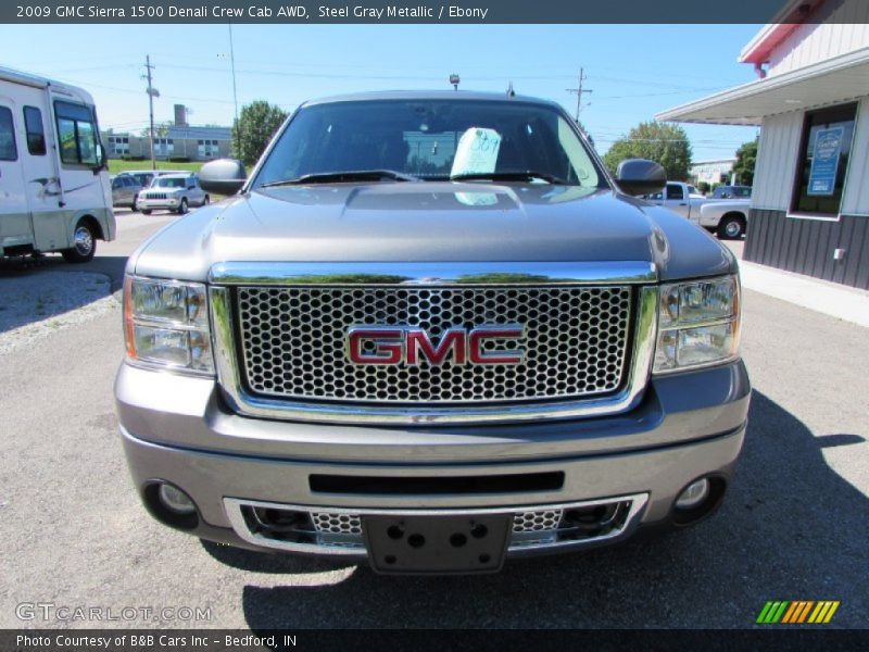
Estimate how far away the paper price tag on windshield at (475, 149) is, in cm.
300.8
